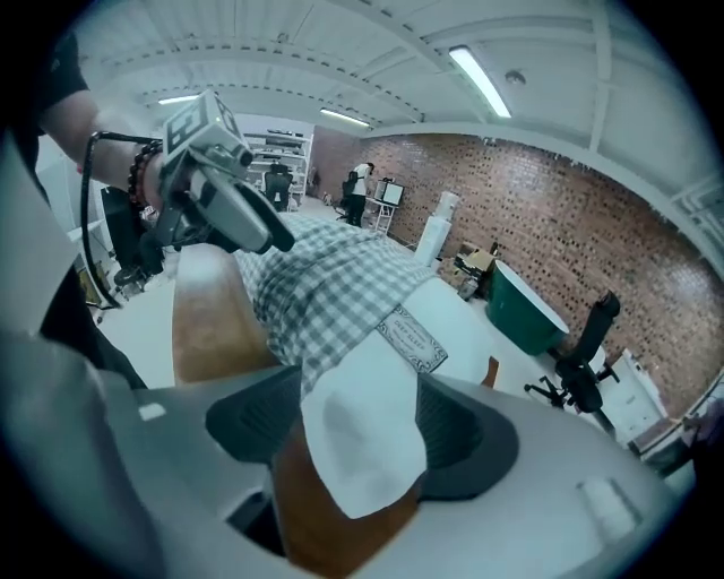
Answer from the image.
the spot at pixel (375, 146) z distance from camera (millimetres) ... 3957
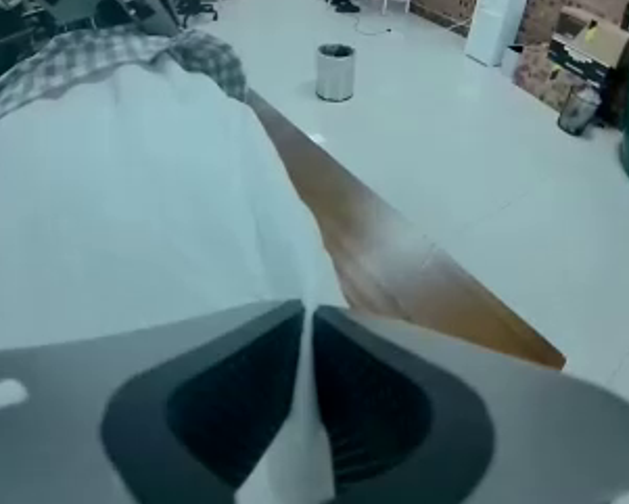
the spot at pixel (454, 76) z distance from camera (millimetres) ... 2052
